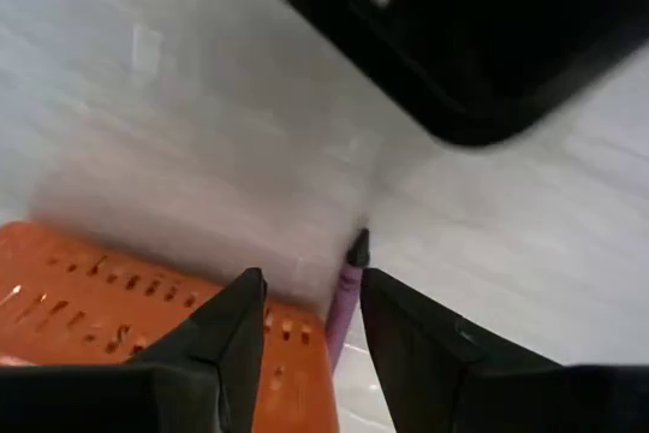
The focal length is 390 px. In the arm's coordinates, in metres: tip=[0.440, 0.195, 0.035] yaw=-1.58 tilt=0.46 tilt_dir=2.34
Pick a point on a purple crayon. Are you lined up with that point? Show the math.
Purple crayon: at (344, 295)
Going straight down, the gripper lands at: (332, 233)
Offset right in the image ≈ 0.007 m
Offset up in the image ≈ -0.021 m
Image right, in the arm's axes = (cos(yaw), sin(yaw)) = (cos(-1.58), sin(-1.58)) = (-0.009, -1.000)
Image up, in the arm's axes = (-sin(yaw), cos(yaw)) = (1.000, -0.009)
Move = offset right × image right + offset up × image up = 0.007 × (-0.009, -1.000) + (-0.021) × (1.000, -0.009) = (-0.021, -0.007) m
Goal = tip + move = (0.440, 0.195) + (-0.021, -0.007) = (0.419, 0.188) m
Length of the move = √((-0.021)² + (-0.007)²) = 0.022 m
Lined up (within 0.02 m)? 0.022 ≥ 0.02, so no
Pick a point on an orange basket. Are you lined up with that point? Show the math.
Orange basket: at (69, 300)
Going straight down, the gripper lands at: (332, 233)
Offset right in the image ≈ -0.081 m
Offset up in the image ≈ -0.020 m
Image right, in the arm's axes = (cos(yaw), sin(yaw)) = (cos(-1.58), sin(-1.58)) = (-0.009, -1.000)
Image up, in the arm's axes = (-sin(yaw), cos(yaw)) = (1.000, -0.009)
Move = offset right × image right + offset up × image up = -0.081 × (-0.009, -1.000) + (-0.020) × (1.000, -0.009) = (-0.019, 0.081) m
Goal = tip + move = (0.440, 0.195) + (-0.019, 0.081) = (0.421, 0.276) m
Length of the move = √((-0.019)² + 0.081²) = 0.083 m
Lined up (within 0.02 m)? 0.083 ≥ 0.02, so no
